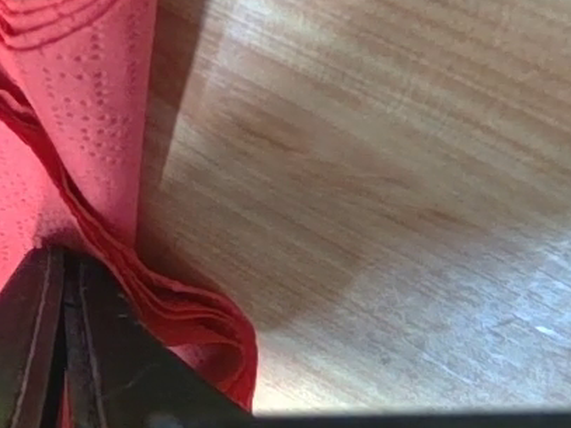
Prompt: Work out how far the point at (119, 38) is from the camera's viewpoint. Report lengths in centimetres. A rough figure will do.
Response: 9

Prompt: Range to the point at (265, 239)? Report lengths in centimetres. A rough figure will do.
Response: 12

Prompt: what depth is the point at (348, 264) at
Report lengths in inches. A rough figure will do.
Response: 4

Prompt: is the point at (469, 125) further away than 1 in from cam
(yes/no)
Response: Yes.

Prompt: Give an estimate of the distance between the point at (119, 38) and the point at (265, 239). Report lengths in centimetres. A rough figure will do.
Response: 4

